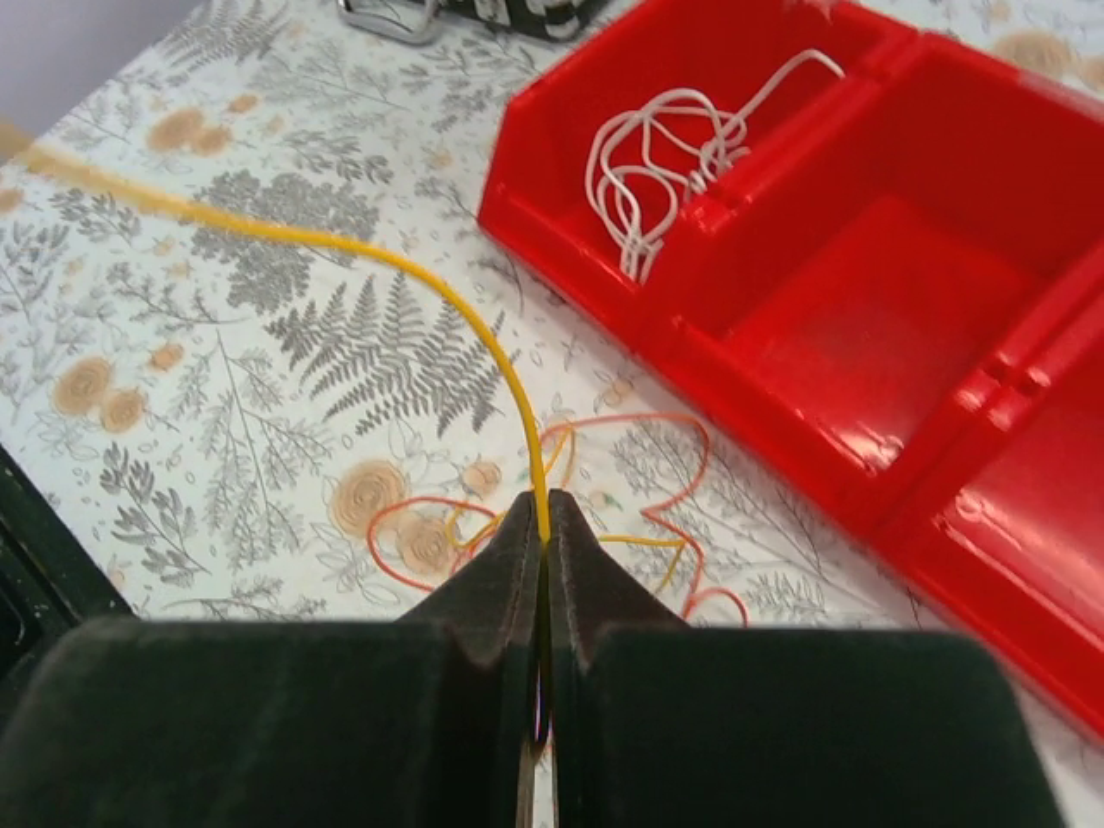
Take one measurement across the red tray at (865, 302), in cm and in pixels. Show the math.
Real span ≈ 17.7 cm
Edge pixels: (770, 463), (1073, 96)
Span in pixels = √((1073 − 770)² + (463 − 96)²) = 476 px
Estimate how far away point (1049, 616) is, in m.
0.212
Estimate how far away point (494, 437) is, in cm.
33.2
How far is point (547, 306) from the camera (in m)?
0.360
